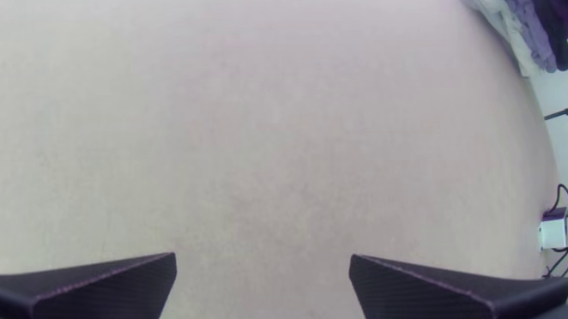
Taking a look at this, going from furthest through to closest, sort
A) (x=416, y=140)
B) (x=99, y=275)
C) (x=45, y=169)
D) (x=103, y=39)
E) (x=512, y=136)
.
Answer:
1. (x=512, y=136)
2. (x=416, y=140)
3. (x=103, y=39)
4. (x=45, y=169)
5. (x=99, y=275)

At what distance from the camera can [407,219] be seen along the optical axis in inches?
9.12

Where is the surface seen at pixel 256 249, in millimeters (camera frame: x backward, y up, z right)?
(-174, -54, -16)

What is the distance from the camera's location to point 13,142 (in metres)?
0.125

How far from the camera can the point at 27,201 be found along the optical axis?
0.402ft

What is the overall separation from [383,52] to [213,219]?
0.226 metres

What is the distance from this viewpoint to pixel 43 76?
14.1 centimetres

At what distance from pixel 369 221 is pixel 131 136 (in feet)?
0.575

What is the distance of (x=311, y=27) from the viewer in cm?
24.0

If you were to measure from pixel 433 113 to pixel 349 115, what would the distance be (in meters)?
0.120

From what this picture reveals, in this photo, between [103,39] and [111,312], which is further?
[103,39]

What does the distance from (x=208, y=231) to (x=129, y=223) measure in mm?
46

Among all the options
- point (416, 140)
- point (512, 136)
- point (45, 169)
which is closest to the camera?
point (45, 169)

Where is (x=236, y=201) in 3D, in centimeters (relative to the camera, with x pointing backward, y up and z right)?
(-17.6, -2.5, -2.9)

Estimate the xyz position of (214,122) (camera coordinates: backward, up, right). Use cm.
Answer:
(-18.3, 2.4, -4.4)

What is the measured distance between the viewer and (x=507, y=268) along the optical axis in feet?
0.995

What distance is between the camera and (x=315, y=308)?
0.180 m

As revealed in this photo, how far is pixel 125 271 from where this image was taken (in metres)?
0.066

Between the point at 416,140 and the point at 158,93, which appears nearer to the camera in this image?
the point at 158,93

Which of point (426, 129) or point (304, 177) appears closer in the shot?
point (304, 177)

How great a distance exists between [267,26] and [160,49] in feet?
0.284

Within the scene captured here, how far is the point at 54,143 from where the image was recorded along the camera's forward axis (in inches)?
5.41

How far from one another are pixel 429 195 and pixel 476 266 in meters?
0.120
